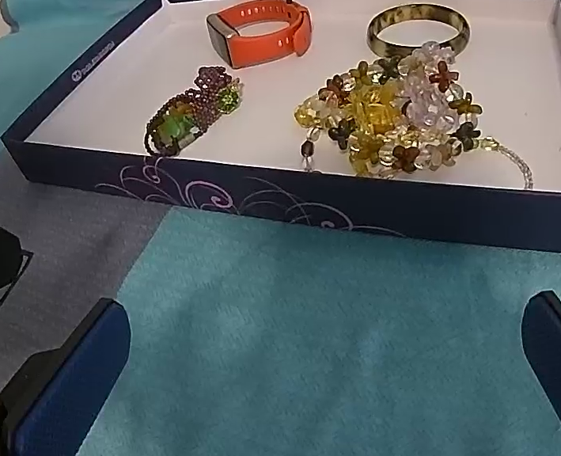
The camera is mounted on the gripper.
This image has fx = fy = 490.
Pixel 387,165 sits 19.7 cm from the camera.
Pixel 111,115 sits 28.4 cm from the camera.
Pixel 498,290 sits 15.4 cm from the camera.
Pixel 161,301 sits 18.6 cm from the camera.
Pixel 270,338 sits 16.5 cm from the camera.
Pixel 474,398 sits 13.3 cm from the camera.
